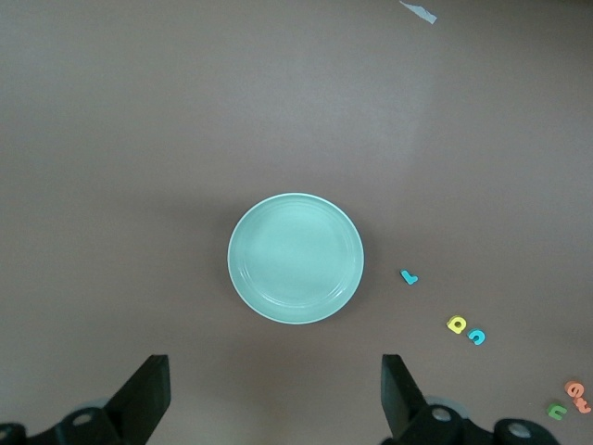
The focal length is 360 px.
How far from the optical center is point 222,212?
0.538 meters

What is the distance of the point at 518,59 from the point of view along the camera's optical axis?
1.609 feet

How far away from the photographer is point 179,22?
0.489 metres

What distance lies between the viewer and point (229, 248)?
1.714 ft

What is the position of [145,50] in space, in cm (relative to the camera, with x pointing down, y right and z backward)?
(-24.5, -21.4, -49.6)

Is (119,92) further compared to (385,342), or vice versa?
(385,342)

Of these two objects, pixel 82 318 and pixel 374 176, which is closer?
pixel 374 176

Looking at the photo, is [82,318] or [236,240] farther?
[82,318]

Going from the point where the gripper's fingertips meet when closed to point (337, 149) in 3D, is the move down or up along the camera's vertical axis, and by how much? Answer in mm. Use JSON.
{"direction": "up", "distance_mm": 173}

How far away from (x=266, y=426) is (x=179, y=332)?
0.220 meters

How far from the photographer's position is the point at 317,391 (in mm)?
591

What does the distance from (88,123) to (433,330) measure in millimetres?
607

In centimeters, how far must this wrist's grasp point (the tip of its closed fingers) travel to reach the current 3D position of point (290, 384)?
46.8

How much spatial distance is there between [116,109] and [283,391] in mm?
507

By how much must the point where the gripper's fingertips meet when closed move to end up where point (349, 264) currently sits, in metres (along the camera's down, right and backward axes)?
(-0.005, 0.086, -0.375)

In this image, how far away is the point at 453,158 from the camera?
518mm

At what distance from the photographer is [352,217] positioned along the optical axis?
0.536m

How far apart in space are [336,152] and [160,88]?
0.872ft

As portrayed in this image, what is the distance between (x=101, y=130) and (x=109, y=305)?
0.889 feet

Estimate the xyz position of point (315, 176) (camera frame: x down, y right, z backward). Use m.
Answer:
(-0.073, 0.024, -0.526)

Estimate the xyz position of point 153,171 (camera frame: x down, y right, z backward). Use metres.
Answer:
(-0.081, -0.215, -0.528)

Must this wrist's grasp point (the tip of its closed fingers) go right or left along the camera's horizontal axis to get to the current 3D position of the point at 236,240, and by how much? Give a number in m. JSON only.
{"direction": "left", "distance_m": 0.082}

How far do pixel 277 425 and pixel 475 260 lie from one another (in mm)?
424

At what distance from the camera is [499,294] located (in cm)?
55.4

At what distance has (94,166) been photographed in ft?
1.731
